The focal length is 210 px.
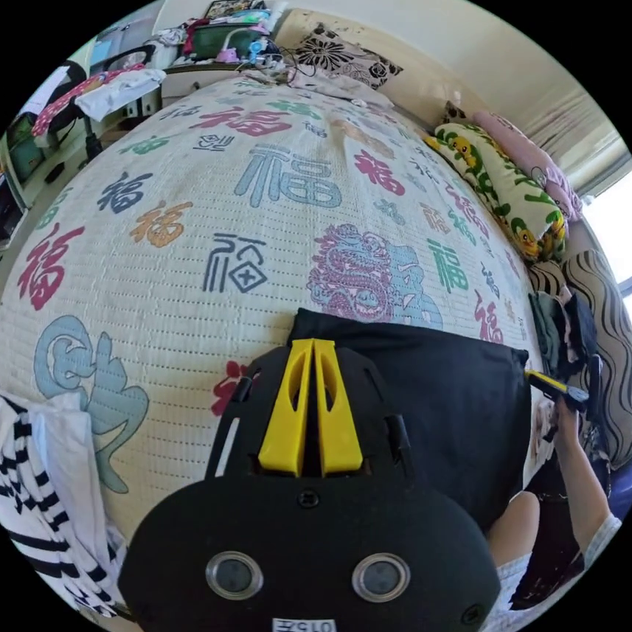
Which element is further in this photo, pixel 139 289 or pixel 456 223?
pixel 456 223

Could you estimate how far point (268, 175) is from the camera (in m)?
0.24

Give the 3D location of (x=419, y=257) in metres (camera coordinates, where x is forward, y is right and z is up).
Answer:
(0.289, 0.157, 0.091)

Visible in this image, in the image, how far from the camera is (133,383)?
117mm

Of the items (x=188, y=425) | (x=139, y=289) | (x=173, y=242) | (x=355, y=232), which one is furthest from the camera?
(x=355, y=232)

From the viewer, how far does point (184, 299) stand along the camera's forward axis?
0.506ft

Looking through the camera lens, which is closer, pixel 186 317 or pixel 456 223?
pixel 186 317

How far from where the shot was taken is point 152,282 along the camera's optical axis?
14.9 cm

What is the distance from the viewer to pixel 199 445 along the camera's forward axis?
0.12 metres

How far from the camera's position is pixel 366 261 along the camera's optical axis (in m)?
0.24

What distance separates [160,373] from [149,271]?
95mm

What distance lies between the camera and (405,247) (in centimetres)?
28.5

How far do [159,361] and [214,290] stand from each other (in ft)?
0.25

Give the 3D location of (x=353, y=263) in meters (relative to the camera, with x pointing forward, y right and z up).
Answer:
(0.232, 0.043, 0.060)

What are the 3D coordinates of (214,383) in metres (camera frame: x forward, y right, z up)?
(0.140, -0.077, -0.050)

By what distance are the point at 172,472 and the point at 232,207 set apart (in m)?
0.26

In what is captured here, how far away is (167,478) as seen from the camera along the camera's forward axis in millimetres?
99

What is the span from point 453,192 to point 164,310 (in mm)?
786

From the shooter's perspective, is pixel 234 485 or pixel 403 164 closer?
pixel 234 485

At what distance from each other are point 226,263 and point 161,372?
10.9cm

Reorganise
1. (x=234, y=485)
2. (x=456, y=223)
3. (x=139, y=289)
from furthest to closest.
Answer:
(x=456, y=223) > (x=139, y=289) > (x=234, y=485)

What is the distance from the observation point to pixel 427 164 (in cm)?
54.2

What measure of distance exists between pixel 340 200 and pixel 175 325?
0.26 metres
